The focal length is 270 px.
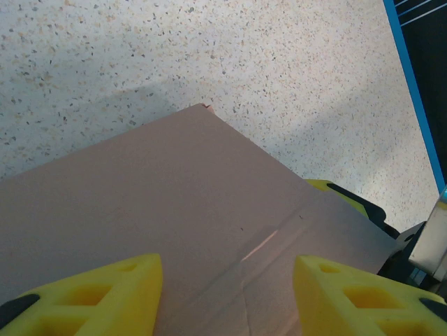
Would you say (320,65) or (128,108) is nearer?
(128,108)

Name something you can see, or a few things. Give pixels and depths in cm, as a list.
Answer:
- box (161, 189): 14.5 cm

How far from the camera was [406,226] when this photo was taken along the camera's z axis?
1.426ft

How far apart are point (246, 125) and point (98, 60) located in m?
0.139

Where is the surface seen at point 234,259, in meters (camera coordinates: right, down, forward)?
(0.005, 0.041, 0.122)

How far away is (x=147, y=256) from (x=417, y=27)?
628mm

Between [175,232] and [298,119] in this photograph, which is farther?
[298,119]

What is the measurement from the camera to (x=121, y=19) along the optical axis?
206 mm

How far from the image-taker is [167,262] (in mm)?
117

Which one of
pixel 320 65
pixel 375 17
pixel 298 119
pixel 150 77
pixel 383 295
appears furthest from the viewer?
pixel 375 17

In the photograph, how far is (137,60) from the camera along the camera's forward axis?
0.693 feet

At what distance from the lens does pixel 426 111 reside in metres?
0.536

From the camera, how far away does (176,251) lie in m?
0.121

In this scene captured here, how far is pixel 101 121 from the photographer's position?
19.3 centimetres

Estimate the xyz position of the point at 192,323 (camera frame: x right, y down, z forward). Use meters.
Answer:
(-0.011, 0.059, 0.102)

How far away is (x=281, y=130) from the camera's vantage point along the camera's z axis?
0.964 feet

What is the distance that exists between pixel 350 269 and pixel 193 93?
196 millimetres

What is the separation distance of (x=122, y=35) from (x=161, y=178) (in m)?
0.128
